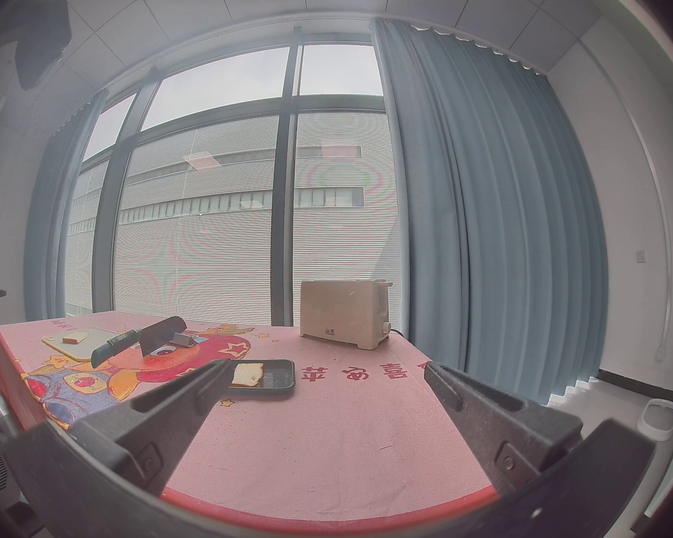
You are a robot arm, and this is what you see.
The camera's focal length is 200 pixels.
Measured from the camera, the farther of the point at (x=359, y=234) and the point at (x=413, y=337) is the point at (x=359, y=234).
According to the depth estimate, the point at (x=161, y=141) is forty-three inches from the camera.
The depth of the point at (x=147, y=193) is forty-two inches.
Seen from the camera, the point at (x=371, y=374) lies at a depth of thirteen inches.
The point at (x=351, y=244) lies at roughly forty-one inches from the camera.
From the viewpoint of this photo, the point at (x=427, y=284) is thirty-one inches away.
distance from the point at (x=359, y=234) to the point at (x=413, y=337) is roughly twenty-two inches
